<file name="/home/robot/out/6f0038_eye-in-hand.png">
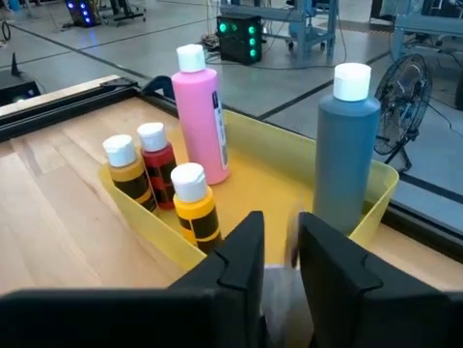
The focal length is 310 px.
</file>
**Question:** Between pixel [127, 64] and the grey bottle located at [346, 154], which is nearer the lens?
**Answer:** The grey bottle located at [346, 154].

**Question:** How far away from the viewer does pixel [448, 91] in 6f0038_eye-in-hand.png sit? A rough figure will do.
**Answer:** 2.5 m.

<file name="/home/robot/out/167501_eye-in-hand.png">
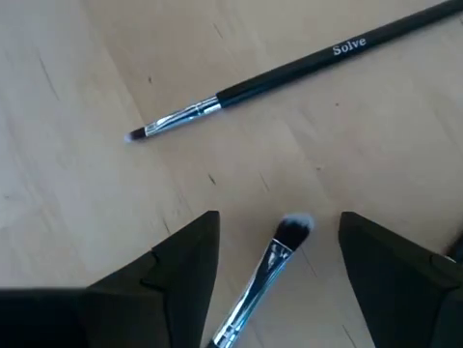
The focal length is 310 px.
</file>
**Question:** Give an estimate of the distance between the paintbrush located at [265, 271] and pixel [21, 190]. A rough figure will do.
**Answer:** 0.1 m.

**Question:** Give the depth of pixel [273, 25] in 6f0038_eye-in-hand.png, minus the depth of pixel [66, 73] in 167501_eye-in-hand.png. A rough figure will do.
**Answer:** 3.8 m.

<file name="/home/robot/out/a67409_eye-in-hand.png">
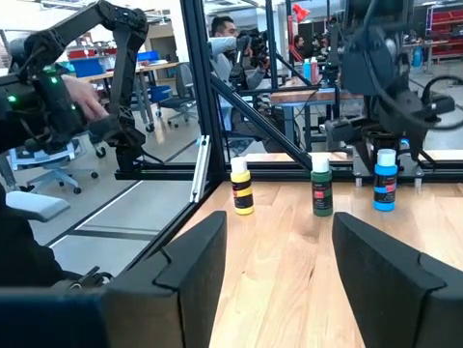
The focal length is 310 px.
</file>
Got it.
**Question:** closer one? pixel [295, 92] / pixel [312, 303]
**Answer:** Pixel [312, 303].

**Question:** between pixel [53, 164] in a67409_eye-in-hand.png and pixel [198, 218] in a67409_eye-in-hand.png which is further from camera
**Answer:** Pixel [53, 164] in a67409_eye-in-hand.png.

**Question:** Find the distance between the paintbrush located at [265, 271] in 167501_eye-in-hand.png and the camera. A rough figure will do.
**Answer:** 0.1 m.

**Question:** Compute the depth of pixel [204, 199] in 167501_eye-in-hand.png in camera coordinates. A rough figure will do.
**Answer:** 0.1 m.

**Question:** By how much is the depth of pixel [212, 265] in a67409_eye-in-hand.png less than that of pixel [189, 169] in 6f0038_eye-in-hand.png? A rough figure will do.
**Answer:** 0.2 m.

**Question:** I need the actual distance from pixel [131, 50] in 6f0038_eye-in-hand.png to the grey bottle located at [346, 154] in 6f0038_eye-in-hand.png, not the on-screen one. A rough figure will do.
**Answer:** 4.6 m.

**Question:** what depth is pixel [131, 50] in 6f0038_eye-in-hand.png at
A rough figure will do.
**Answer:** 4.3 m.

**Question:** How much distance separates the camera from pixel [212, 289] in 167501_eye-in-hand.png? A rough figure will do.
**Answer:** 0.1 m.

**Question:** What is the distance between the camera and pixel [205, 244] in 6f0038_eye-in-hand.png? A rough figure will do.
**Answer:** 0.3 m.

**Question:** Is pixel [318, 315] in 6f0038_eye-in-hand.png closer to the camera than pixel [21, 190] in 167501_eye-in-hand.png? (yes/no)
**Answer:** Yes.

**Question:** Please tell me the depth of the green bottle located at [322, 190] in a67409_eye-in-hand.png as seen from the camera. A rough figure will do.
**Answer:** 0.5 m.

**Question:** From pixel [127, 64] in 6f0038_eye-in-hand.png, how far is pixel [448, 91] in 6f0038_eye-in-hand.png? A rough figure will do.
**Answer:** 3.4 m.

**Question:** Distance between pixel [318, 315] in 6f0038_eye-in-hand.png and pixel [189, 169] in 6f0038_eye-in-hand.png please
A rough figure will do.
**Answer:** 0.2 m.

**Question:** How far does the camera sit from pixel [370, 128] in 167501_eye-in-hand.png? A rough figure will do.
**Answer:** 0.1 m.

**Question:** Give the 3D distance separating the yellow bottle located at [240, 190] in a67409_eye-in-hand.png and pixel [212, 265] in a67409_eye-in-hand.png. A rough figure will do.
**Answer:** 0.5 m.

